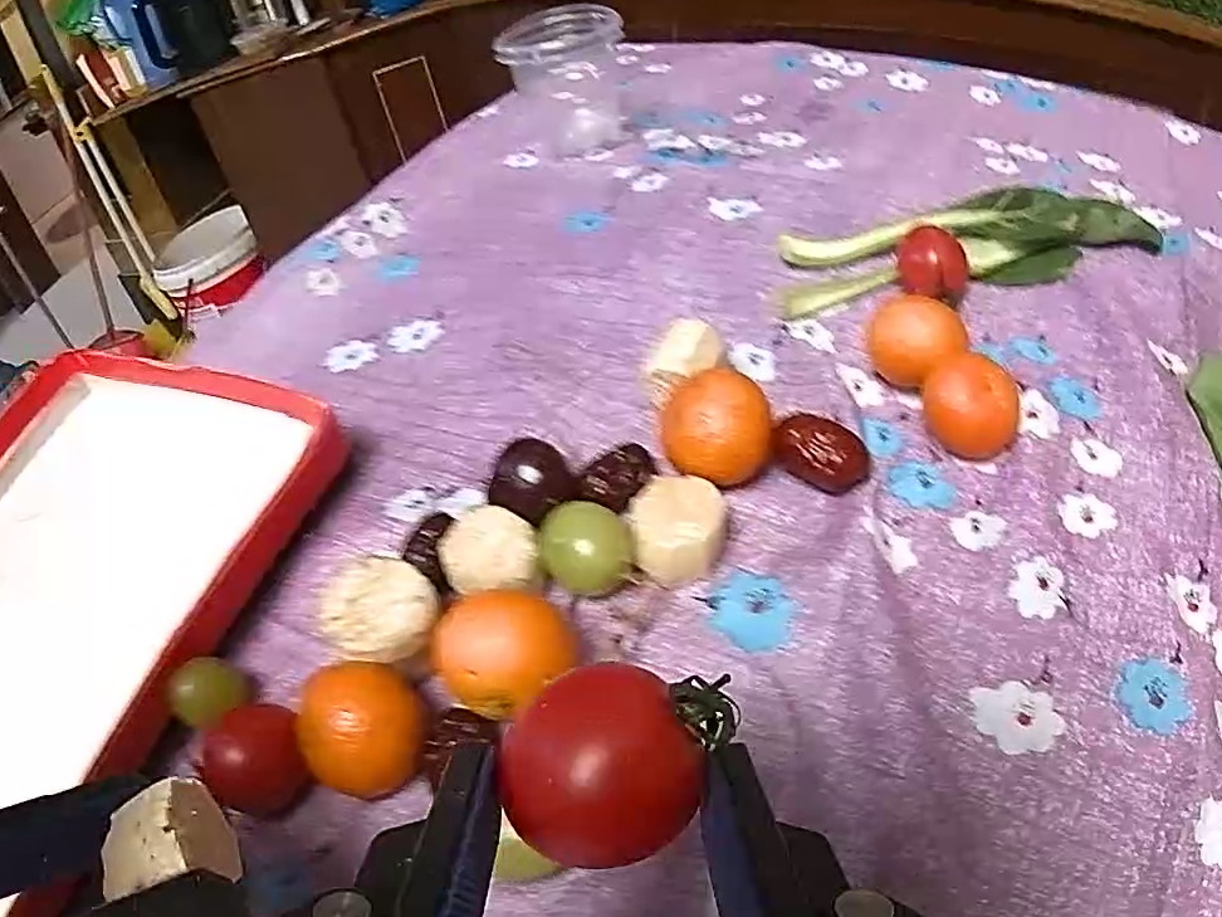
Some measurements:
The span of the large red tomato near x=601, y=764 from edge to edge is 2.9 cm.
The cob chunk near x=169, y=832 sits 12.3 cm from the camera.
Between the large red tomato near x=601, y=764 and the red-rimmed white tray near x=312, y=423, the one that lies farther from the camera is the red-rimmed white tray.
